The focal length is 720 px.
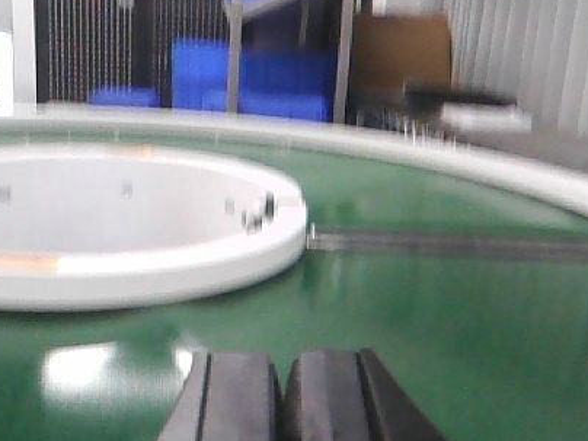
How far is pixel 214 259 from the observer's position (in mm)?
715

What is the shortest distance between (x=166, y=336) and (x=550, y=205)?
2.714 feet

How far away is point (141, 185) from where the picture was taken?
1234 millimetres

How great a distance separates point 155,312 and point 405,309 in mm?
246

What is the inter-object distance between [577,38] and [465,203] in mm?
1809

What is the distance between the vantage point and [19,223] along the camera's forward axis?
1.159m

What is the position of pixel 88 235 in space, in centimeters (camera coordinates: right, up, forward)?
(-35.3, -2.5, 122.9)

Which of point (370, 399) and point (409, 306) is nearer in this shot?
point (370, 399)

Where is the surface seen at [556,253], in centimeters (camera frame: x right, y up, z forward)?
(34.2, -4.4, 95.3)

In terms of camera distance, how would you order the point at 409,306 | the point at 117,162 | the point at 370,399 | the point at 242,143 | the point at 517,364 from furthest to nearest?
the point at 242,143
the point at 117,162
the point at 409,306
the point at 517,364
the point at 370,399

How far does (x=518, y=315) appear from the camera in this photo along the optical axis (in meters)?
0.728

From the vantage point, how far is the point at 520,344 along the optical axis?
65.8 centimetres

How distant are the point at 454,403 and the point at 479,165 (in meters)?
0.925

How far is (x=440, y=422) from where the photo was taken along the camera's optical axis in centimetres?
51.7

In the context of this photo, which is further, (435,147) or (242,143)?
(242,143)

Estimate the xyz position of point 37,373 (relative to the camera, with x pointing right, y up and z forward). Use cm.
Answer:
(-19.4, -11.6, 54.6)

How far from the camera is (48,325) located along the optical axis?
2.075 ft

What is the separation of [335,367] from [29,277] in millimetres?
583

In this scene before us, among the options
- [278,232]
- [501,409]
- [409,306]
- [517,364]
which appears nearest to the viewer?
[501,409]

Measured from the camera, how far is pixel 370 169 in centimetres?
147.0

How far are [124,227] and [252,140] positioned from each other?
0.566 meters

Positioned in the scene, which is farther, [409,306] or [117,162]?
[117,162]

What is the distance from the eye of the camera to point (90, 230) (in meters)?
1.229
